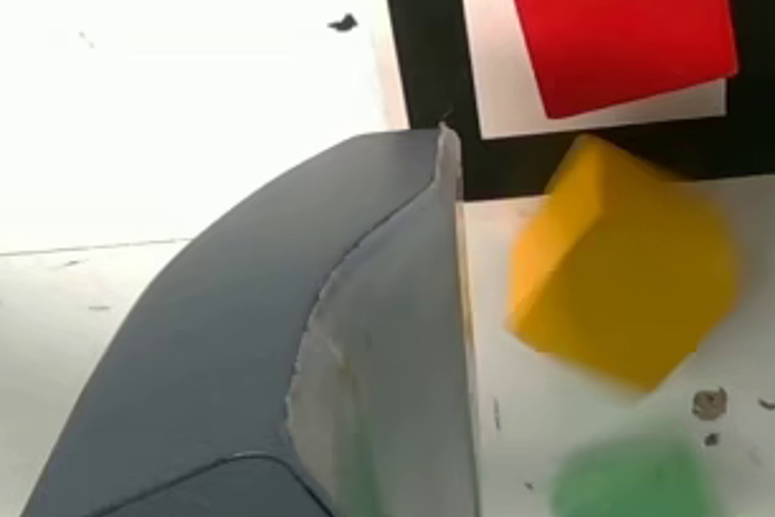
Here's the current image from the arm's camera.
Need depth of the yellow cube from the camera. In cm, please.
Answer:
23.6 cm
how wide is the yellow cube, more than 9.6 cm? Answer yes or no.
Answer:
no
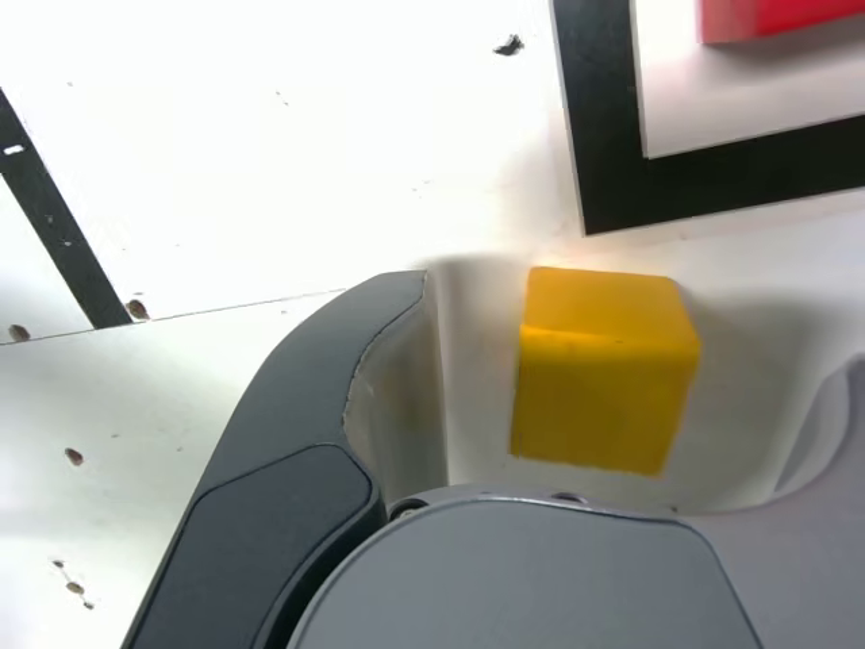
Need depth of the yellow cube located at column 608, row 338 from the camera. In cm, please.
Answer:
12.1 cm
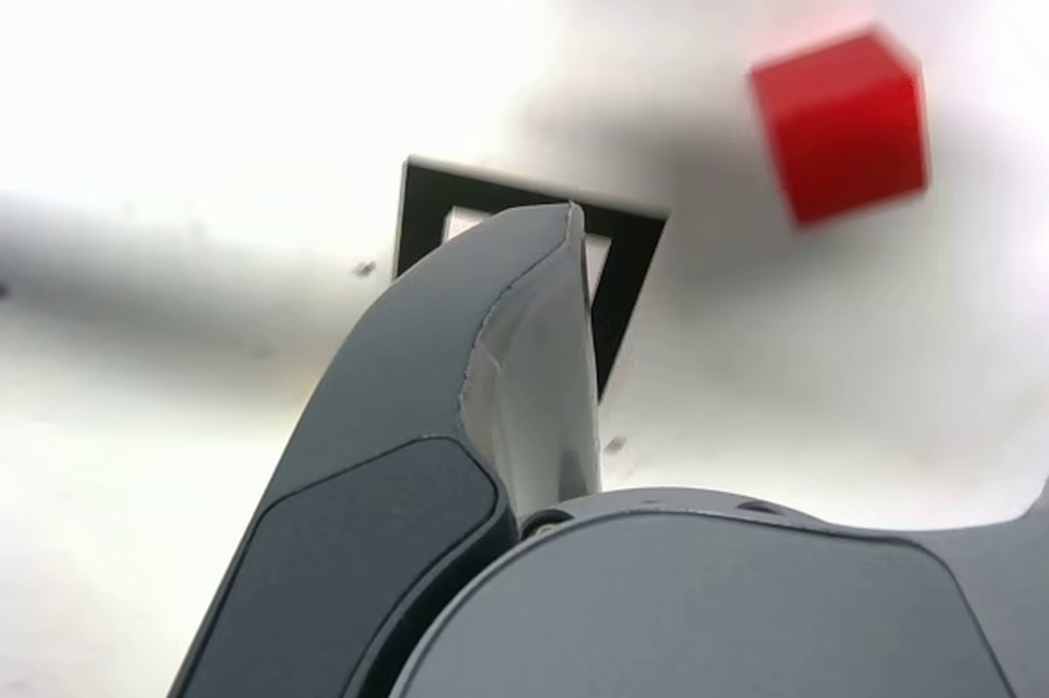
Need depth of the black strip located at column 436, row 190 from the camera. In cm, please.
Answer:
25.9 cm
